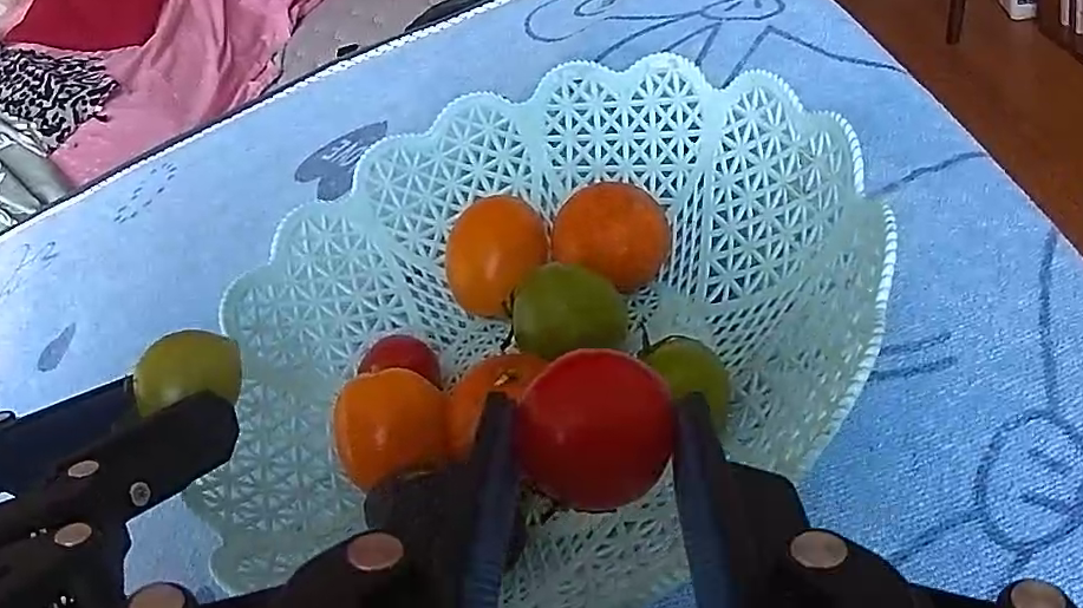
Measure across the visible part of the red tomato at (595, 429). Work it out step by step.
True size ≈ 2.7 cm
Opposite edges: (593, 511), (597, 350)
Size in the image = √((597 − 593)² + (511 − 350)²) = 161 px
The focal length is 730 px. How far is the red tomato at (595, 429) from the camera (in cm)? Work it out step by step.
Depth = focal length × true size ÷ size in the image = 730 × 2.7 ÷ 161 = 12.2 cm
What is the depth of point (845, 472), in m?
0.179
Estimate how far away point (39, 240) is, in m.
0.480
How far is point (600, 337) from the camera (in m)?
0.211
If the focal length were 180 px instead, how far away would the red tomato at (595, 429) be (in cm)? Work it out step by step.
Depth = focal length × true size ÷ size in the image = 180 × 2.7 ÷ 161 = 3.0 cm
